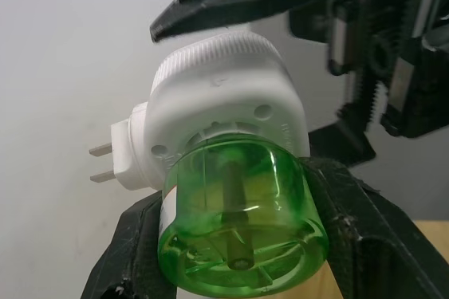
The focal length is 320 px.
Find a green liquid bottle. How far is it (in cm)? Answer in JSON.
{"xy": [242, 233], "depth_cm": 6.9}
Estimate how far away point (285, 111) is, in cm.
9.0
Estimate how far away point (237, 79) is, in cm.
8.8
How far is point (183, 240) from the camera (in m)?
0.07
